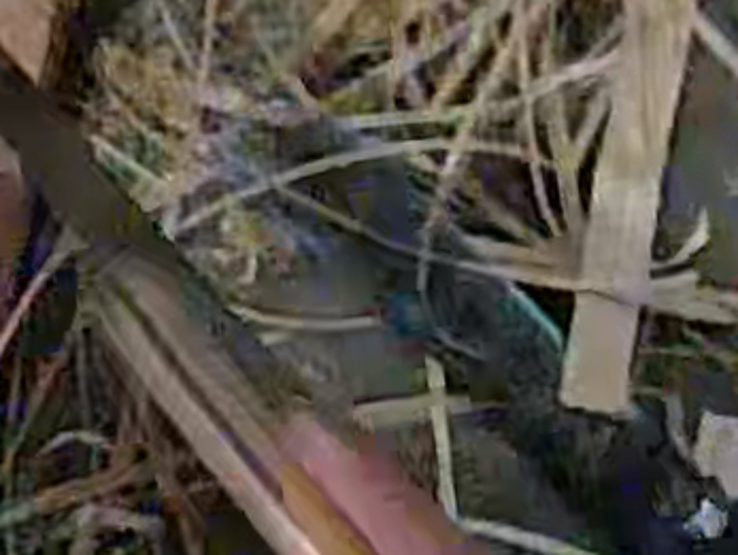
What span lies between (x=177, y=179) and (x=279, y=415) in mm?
89

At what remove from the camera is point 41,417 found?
1.667 feet

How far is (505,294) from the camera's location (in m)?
0.519

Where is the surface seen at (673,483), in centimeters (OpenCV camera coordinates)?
(10.7, 7.3, 53.1)

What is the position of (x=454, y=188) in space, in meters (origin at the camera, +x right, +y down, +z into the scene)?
(0.029, -0.030, 0.512)

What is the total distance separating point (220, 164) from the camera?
50.5cm

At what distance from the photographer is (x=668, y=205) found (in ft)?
1.703

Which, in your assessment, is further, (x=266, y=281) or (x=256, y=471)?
(x=266, y=281)

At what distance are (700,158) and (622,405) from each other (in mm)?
90

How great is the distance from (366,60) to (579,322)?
0.116m

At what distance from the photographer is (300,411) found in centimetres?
52.5

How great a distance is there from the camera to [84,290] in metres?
0.507

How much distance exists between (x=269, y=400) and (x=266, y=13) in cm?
13.2

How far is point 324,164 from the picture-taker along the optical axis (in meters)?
0.509

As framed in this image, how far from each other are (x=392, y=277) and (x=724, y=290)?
4.62 inches

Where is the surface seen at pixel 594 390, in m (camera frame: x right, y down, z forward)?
(0.078, 0.039, 0.523)

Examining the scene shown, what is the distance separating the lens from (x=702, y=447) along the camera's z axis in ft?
1.753

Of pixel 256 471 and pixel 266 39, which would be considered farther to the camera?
pixel 266 39

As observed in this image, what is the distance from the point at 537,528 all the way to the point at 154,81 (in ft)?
0.663

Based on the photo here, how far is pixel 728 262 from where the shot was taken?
1.728ft
